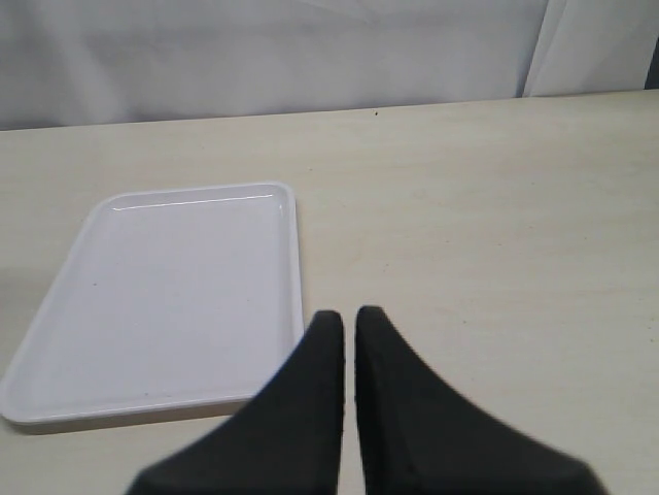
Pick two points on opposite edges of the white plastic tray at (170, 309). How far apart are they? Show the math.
Real span ≈ 19.6 cm
Opposite edges: (38, 312), (299, 290)
Span in the image = √((299 - 38)² + (312 - 290)²) = 262 px
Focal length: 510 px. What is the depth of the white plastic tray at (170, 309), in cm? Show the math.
Depth = focal length · real span / span in the image = 510 · 19.6 / 262 = 38.2 cm
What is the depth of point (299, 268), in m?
0.408
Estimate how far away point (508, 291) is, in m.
0.389
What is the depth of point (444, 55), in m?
0.640
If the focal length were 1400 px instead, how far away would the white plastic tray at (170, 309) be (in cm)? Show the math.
Depth = focal length · real span / span in the image = 1400 · 19.6 / 262 = 104.7 cm
